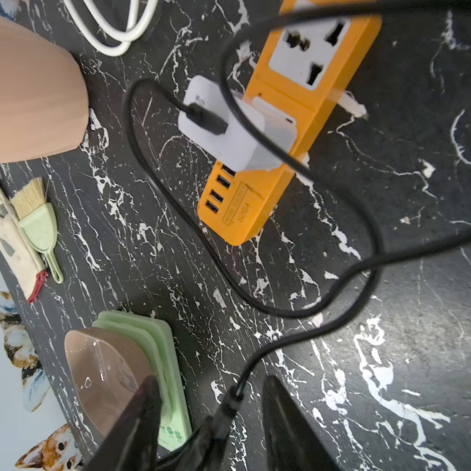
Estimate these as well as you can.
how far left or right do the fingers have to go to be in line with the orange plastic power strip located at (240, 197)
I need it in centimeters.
right: 1.9 cm

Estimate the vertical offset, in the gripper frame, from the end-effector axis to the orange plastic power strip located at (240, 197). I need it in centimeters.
up: 2.6 cm

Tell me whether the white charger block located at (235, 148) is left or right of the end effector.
right

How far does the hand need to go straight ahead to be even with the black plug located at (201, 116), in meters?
0.078 m

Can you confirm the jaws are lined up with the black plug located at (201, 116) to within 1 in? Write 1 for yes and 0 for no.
0

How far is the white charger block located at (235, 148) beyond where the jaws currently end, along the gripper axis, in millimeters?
75 mm

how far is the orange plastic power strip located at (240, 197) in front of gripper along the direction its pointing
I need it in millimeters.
127 mm

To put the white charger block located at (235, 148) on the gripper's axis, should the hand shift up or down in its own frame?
up

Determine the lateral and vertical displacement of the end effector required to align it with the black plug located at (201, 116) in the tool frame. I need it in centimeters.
left: 0.7 cm and up: 8.0 cm

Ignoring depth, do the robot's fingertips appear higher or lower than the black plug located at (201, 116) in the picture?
lower

